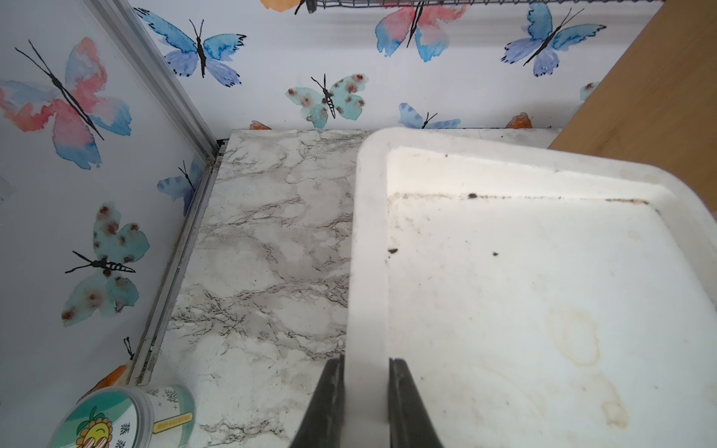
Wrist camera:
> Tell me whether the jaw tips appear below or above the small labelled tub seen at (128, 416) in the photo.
Above.
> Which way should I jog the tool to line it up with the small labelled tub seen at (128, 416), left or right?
Left.
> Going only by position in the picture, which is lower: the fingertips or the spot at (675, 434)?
The spot at (675, 434).
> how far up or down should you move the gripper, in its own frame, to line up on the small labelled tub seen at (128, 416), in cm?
Down by 16.5 cm.
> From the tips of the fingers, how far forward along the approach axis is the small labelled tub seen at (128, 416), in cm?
7.1 cm.
